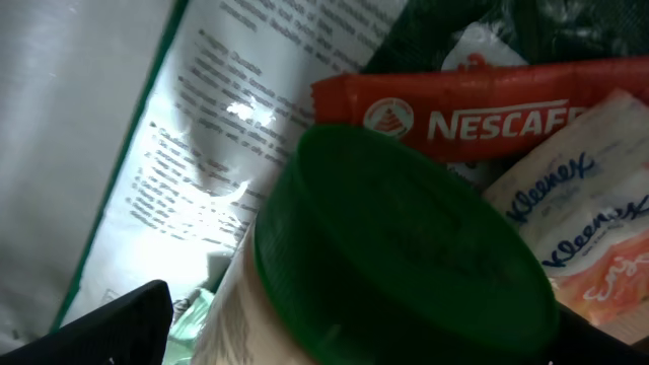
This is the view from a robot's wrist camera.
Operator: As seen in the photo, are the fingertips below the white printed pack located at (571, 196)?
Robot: yes
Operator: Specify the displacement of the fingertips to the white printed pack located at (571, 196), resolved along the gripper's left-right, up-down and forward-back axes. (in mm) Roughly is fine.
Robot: right 67 millimetres, up 30 millimetres and forward 7 millimetres
